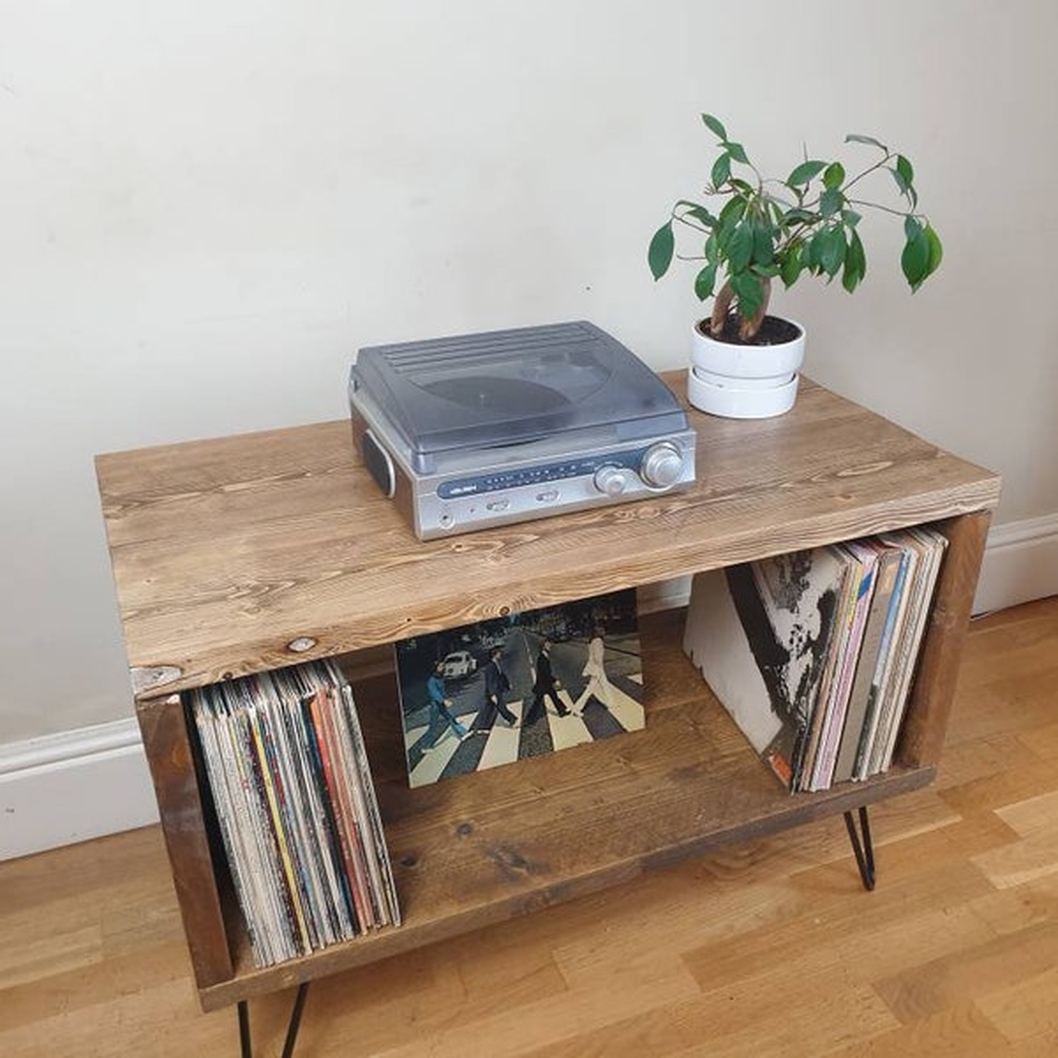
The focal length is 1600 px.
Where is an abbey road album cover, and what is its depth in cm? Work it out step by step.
Location: (519, 686)
Opposite edges: (404, 723), (639, 648)
Apparent size = sqrt((639 - 404)**2 + (723 - 648)**2) = 247 px
Actual size ~ 29.9 cm
Distance = focal length * actual size / apparent size = 1600 * 29.9 / 247 = 193.7 cm
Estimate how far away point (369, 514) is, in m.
1.69
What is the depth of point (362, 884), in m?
1.68
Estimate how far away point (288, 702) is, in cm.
155.6
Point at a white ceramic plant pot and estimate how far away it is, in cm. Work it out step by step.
Location: (743, 376)
Opposite edges: (688, 376), (797, 376)
Apparent size = 797 - 688 = 109 px
Actual size ~ 12.7 cm
Distance = focal length * actual size / apparent size = 1600 * 12.7 / 109 = 186.4 cm
